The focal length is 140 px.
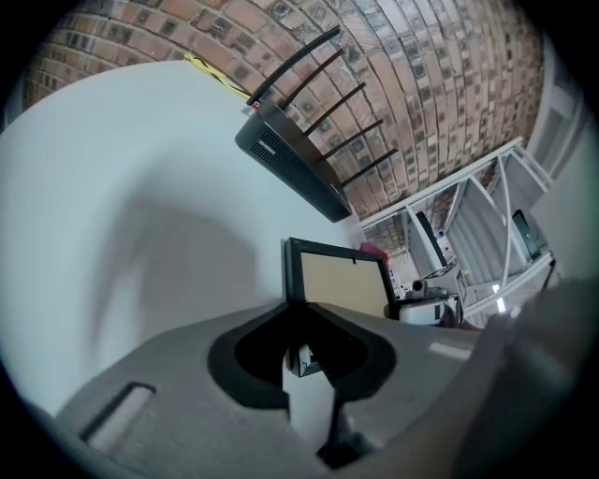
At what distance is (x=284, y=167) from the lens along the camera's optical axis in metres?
0.180

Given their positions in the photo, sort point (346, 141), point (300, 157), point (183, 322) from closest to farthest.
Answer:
1. point (183, 322)
2. point (300, 157)
3. point (346, 141)

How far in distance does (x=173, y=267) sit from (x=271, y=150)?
159mm

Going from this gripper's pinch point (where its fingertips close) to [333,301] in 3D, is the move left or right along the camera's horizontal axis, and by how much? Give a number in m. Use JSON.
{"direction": "right", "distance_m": 0.028}

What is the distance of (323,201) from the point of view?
242 millimetres

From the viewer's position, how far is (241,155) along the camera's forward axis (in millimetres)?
147

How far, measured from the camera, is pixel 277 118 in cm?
17.2

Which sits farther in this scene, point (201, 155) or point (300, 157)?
point (300, 157)

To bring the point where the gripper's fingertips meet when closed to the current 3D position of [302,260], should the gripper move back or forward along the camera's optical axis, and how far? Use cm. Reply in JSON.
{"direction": "forward", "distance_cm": 2.5}

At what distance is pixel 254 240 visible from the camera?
4.56 inches

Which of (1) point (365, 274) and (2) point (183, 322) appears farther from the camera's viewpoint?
(1) point (365, 274)

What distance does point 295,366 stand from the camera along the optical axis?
0.092 metres

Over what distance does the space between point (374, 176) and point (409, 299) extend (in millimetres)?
526

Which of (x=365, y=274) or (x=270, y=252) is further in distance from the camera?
(x=365, y=274)

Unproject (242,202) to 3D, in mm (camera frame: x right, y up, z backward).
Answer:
(-50, 31, -123)

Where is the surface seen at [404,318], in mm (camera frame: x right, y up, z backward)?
(130, -100, -133)

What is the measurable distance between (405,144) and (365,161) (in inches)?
7.09

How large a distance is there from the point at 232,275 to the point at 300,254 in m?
0.067

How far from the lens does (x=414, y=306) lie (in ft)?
0.441

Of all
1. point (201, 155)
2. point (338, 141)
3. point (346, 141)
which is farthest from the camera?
point (338, 141)

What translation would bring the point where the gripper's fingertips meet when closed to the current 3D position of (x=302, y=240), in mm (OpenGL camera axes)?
(-3, 49, -31)

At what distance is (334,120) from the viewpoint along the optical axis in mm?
348

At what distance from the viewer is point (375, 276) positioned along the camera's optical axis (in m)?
0.175

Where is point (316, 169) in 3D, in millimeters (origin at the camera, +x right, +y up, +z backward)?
(29, 102, -203)

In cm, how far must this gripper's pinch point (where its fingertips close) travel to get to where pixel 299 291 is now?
1.3

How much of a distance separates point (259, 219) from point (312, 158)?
152mm

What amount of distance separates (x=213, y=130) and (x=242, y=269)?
159mm
